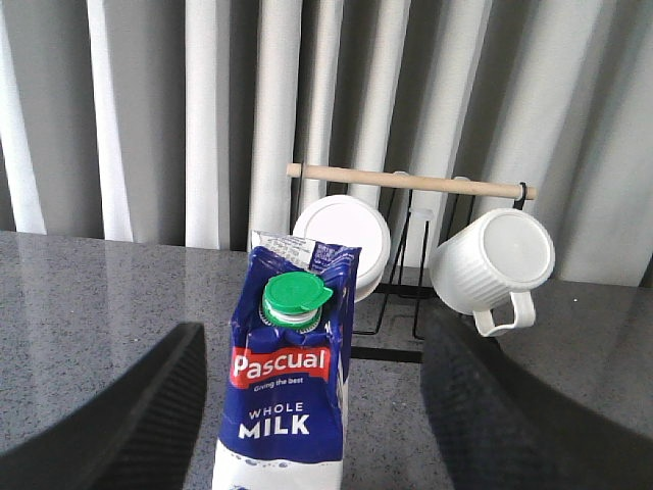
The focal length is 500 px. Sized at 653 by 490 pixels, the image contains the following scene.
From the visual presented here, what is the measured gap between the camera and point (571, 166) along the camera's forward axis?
674mm

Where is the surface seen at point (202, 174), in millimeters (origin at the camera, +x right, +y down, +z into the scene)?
(-159, -62, 637)

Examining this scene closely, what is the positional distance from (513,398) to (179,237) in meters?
0.668

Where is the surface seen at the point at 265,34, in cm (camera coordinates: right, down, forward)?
(-6.9, -21.2, 56.7)

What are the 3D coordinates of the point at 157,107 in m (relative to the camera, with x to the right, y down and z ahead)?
(-0.209, -0.141, 0.620)

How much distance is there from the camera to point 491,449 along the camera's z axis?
8.2 cm

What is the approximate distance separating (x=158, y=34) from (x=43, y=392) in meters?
0.400

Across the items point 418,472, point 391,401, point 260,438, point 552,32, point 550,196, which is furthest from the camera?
point 550,196

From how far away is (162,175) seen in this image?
0.657m

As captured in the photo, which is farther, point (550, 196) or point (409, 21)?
point (550, 196)

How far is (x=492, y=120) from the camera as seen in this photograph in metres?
0.647

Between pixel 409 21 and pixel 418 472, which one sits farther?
pixel 409 21

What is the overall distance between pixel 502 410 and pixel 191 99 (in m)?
0.580

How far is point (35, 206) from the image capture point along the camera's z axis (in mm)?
649

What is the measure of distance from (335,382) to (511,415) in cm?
18.6

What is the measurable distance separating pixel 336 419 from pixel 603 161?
1.856 feet

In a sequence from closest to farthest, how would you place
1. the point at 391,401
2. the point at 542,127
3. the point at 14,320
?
the point at 391,401 < the point at 14,320 < the point at 542,127

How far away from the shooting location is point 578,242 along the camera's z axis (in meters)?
0.704

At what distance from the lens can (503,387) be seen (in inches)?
3.21

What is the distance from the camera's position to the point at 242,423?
0.812 ft

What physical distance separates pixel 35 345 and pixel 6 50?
32.8 cm

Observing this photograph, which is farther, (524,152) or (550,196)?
(550,196)

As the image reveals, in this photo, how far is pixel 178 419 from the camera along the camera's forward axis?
0.092 metres
